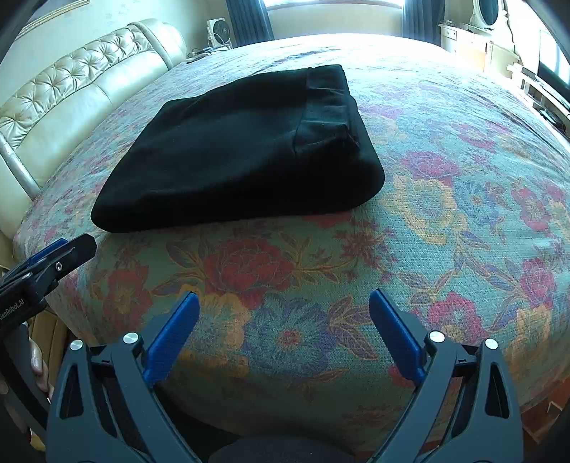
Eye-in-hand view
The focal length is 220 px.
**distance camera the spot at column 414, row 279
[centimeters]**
12.9 cm.

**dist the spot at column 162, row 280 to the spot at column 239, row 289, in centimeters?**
7.5 cm.

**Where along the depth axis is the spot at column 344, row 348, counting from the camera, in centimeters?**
11.6 cm.

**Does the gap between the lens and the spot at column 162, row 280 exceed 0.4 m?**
Nope.

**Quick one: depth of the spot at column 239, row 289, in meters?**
0.151 m.

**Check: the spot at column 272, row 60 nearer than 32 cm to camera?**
Nope.

